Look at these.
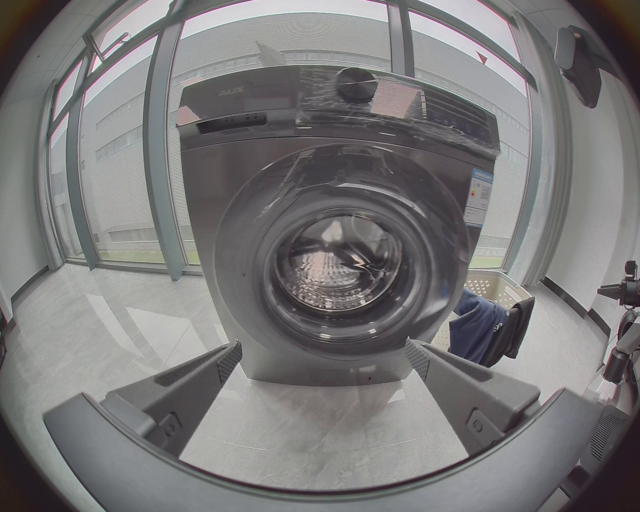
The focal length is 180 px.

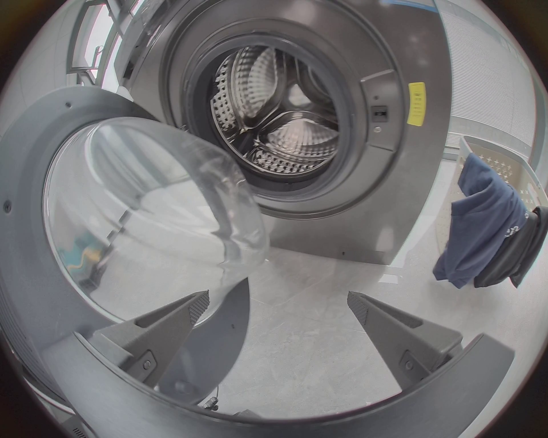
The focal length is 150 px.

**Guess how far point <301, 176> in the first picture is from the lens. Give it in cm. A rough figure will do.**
Its depth is about 22 centimeters.

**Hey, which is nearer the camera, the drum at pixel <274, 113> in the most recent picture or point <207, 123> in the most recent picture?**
The nearer one is point <207, 123> in the most recent picture.

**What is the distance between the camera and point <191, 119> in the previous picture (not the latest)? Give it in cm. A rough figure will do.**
That's 19 centimeters.

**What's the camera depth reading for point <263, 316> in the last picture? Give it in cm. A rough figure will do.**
47 centimeters, roughly.

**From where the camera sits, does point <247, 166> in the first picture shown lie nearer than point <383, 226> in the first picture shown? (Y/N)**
Y

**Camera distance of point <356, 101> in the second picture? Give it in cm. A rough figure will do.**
Roughly 14 centimeters from the viewpoint.

